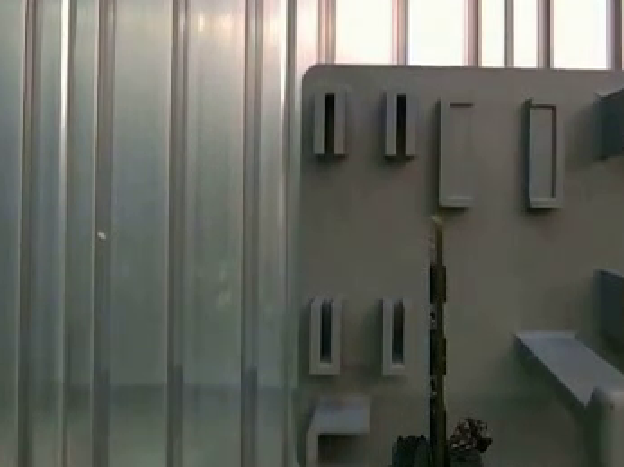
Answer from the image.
Question: What's the distance from my viewpoint to the surface at (117, 203)?
Answer: It's roughly 15.5 inches from the lens.

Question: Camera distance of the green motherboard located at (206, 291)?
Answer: I can't find the green motherboard in this picture.

